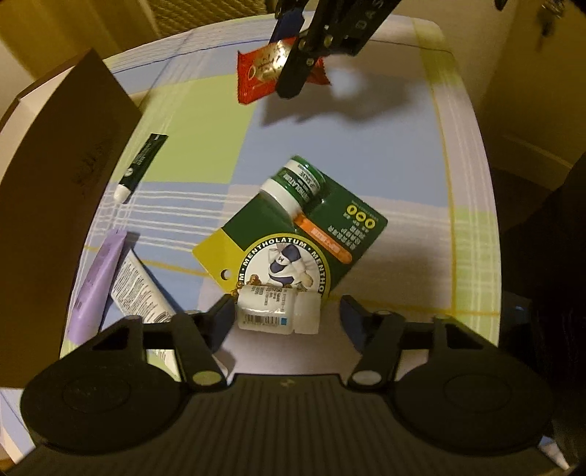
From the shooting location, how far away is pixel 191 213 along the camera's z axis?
0.693ft

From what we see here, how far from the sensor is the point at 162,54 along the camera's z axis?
335mm

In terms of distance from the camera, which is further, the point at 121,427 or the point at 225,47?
the point at 225,47

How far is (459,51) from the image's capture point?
528 millimetres

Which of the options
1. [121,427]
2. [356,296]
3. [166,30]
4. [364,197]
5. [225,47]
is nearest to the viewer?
[121,427]

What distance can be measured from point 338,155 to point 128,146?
0.23 meters

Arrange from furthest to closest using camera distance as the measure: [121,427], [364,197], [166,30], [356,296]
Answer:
1. [166,30]
2. [364,197]
3. [356,296]
4. [121,427]

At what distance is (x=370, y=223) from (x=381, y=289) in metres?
0.04

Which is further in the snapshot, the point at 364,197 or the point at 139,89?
the point at 139,89

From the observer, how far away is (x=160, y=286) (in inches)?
7.61

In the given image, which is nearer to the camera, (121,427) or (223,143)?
(121,427)

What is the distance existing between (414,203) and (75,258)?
1.022 feet

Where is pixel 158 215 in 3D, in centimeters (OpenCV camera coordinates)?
(-11.1, -1.6, 21.7)

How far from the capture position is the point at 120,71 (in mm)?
348

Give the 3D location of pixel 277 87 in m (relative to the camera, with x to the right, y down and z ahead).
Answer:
(-0.007, -0.103, 0.172)

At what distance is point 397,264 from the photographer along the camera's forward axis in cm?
16.9

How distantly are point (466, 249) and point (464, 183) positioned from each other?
5.5cm

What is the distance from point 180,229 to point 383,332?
17.6cm

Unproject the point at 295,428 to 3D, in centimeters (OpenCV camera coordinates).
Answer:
(0.2, 3.9, 4.5)

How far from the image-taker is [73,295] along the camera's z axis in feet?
0.68

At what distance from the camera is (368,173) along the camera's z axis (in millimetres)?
197

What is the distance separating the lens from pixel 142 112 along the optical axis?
0.917 feet

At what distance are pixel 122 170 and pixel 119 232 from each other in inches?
3.38
